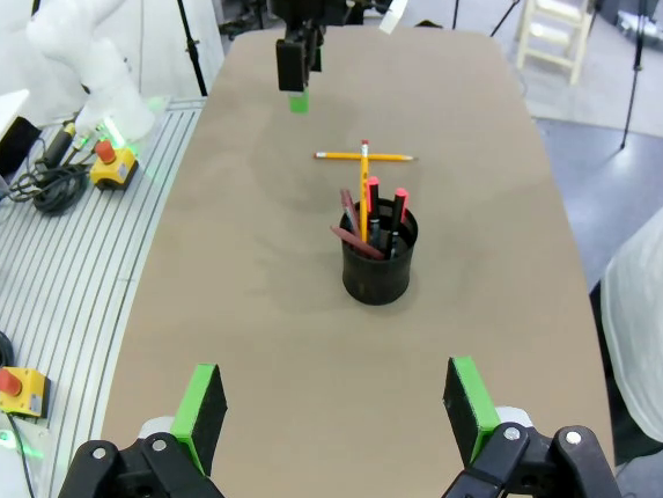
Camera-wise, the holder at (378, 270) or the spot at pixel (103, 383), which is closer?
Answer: the holder at (378, 270)
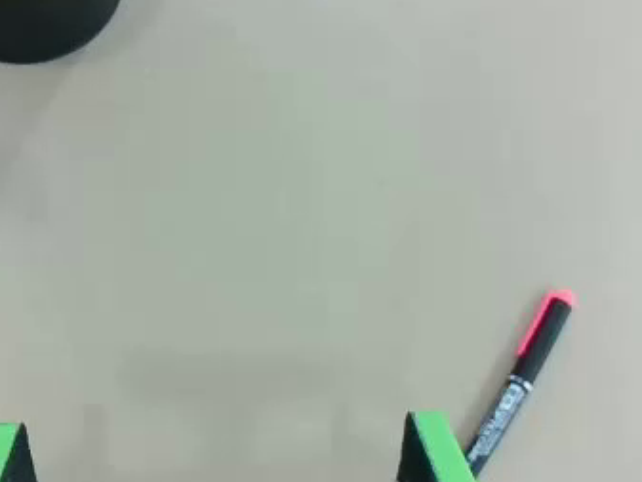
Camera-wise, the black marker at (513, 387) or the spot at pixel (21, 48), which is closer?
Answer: the spot at pixel (21, 48)
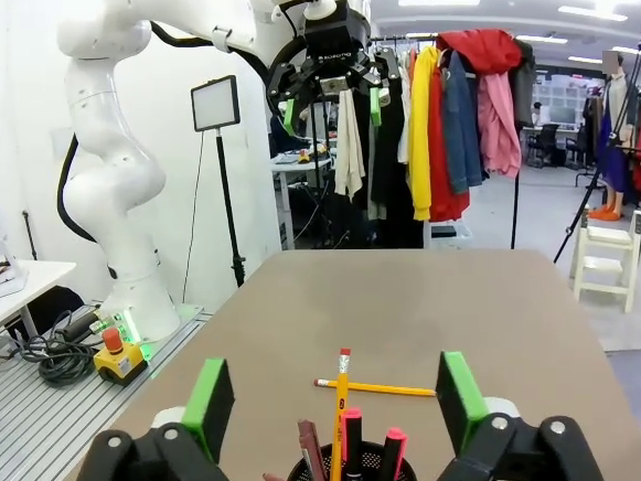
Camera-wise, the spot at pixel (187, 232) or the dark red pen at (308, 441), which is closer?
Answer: the dark red pen at (308, 441)
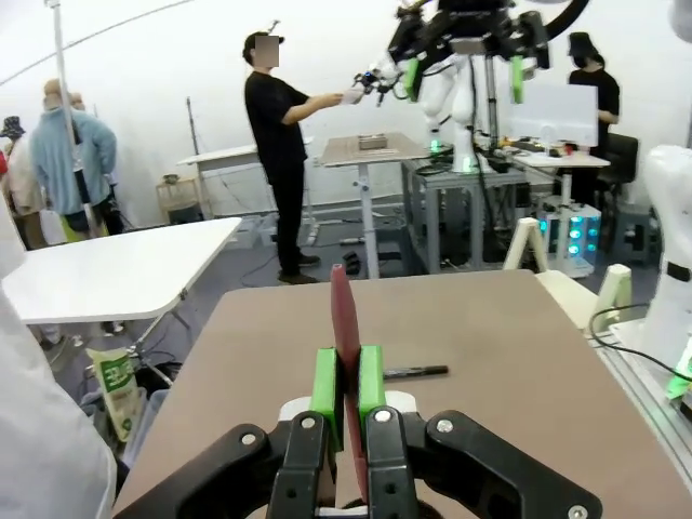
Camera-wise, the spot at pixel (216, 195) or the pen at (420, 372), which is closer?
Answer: the pen at (420, 372)
